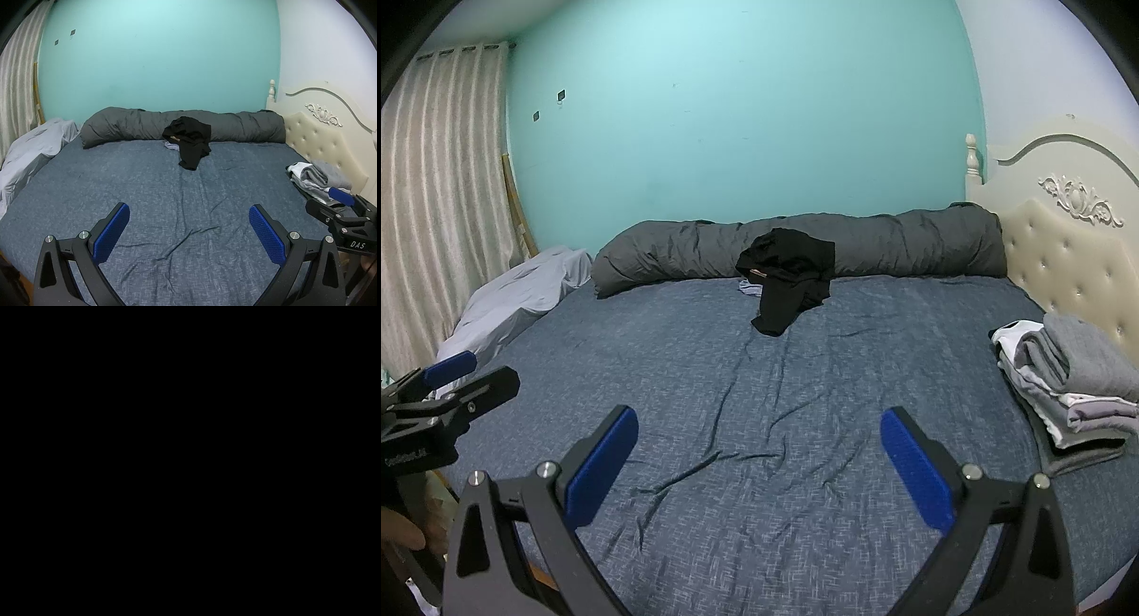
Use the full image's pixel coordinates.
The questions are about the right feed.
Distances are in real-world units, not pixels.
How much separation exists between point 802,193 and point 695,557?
1.375 metres

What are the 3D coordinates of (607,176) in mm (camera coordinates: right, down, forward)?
(-886, -853, 1352)

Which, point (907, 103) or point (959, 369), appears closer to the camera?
point (959, 369)

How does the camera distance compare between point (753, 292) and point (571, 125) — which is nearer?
point (753, 292)

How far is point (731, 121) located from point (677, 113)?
296 mm

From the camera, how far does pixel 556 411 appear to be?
1.898 ft

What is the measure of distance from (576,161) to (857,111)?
63.71 inches

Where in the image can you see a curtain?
(438, 190)

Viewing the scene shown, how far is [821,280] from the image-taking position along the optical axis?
1005 millimetres

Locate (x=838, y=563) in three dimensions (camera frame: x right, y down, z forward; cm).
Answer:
(10.0, 30.4, 26.5)

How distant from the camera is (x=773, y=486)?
40.3cm

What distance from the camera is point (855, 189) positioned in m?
1.198

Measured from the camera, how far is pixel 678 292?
1.087m

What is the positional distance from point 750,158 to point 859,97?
2.001 feet

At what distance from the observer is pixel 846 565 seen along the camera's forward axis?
26.1 cm

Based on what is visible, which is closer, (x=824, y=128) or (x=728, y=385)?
(x=728, y=385)

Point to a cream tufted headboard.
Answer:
(1068, 265)

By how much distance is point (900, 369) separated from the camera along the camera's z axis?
1.965ft

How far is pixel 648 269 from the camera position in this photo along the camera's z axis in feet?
3.704
